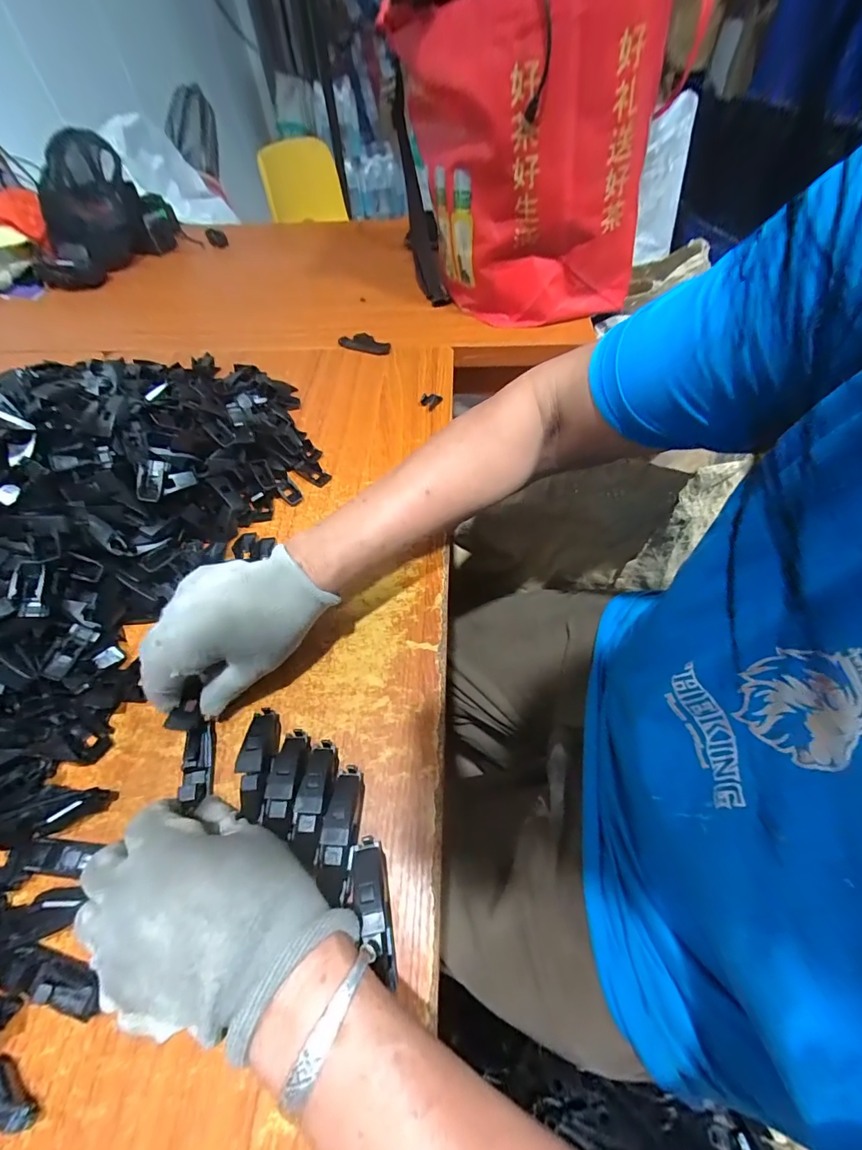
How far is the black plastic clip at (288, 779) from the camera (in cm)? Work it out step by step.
Opposite edges: (298, 731), (274, 834)
True size ~ 7.1 cm
Size in the image = sqrt((298 - 274)**2 + (834 - 731)**2) = 106 px
Focal length ~ 430 px
Distance = focal length * true size / size in the image = 430 * 7.1 / 106 = 28.8 cm
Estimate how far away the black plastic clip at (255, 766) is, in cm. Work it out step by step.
Opposite edges: (269, 709), (241, 816)
True size ~ 7.6 cm
Size in the image = sqrt((269 - 241)**2 + (816 - 709)**2) = 111 px
Distance = focal length * true size / size in the image = 430 * 7.6 / 111 = 29.4 cm
